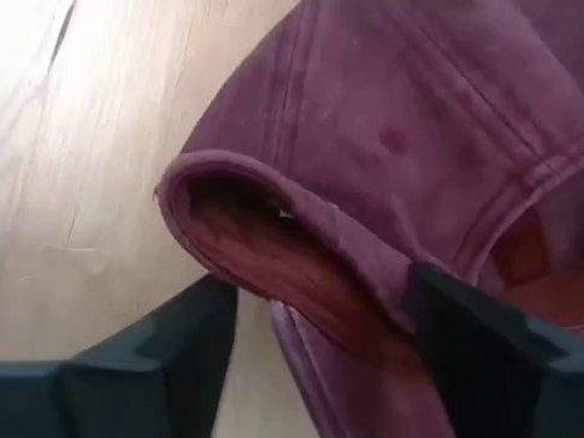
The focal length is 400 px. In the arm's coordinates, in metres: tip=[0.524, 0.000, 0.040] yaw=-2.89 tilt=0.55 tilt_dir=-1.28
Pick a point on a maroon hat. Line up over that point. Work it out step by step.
Maroon hat: at (439, 158)
Going straight down, the gripper lands at: (315, 284)
Gap right in the image ≈ 0.038 m
Gap up in the image ≈ 0.038 m
Image right, in the arm's axes = (cos(yaw), sin(yaw)) = (cos(-2.89), sin(-2.89)) = (-0.969, -0.249)
Image up, in the arm's axes = (-sin(yaw), cos(yaw)) = (0.249, -0.969)
Move = gap right * image right + gap up * image up = 0.038 * (-0.969, -0.249) + 0.038 * (0.249, -0.969) = (-0.027, -0.046) m
Target = tip + move = (0.524, 0.000) + (-0.027, -0.046) = (0.497, -0.046) m
Length of the move = sqrt((-0.027)^2 + (-0.046)^2) = 0.053 m
Lined up before the move (within 0.02 m)? 0.053 >= 0.02, so no
